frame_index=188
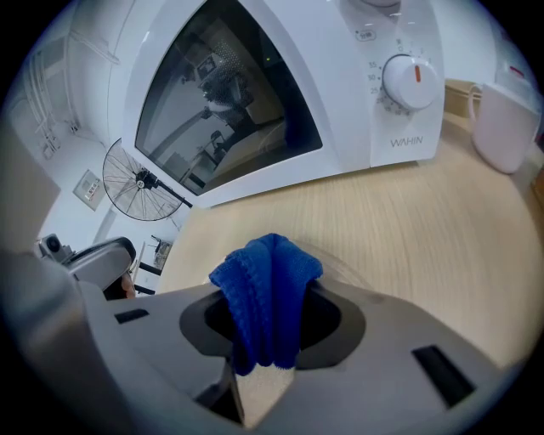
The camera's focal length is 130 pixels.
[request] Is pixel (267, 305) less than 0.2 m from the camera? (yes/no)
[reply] yes
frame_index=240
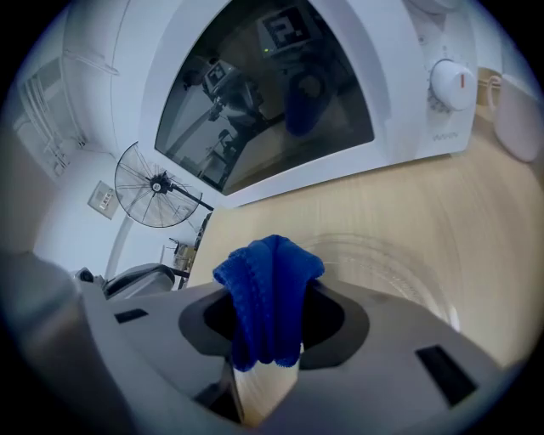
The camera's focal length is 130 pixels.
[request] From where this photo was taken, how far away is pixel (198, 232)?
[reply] 2.247 m
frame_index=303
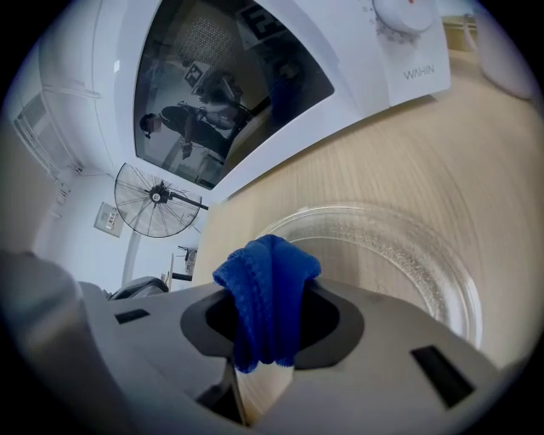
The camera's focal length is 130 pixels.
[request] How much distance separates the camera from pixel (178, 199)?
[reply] 1.067 m
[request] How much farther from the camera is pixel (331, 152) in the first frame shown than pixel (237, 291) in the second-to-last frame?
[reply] 0.046 m
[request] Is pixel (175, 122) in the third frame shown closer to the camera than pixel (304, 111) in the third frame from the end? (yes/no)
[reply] no
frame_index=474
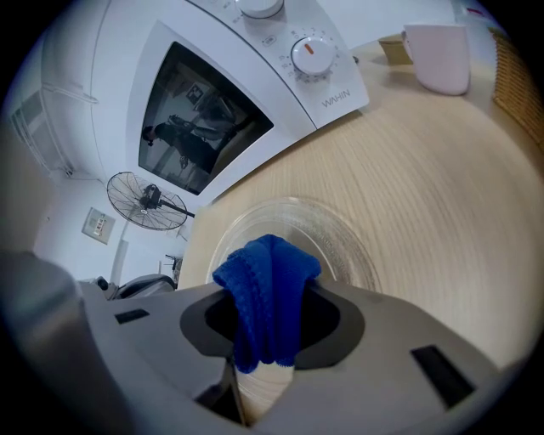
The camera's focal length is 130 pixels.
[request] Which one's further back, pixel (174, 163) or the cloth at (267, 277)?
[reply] pixel (174, 163)
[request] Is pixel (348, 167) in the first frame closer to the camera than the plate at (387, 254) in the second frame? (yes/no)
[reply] no
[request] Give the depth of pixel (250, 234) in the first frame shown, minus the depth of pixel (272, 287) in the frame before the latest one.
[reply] 0.099 m
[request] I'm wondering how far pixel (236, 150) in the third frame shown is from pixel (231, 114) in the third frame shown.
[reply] 0.053 m
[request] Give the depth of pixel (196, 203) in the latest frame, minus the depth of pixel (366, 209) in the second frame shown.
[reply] 0.214 m
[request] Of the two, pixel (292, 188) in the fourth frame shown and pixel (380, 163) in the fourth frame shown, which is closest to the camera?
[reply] pixel (380, 163) in the fourth frame shown
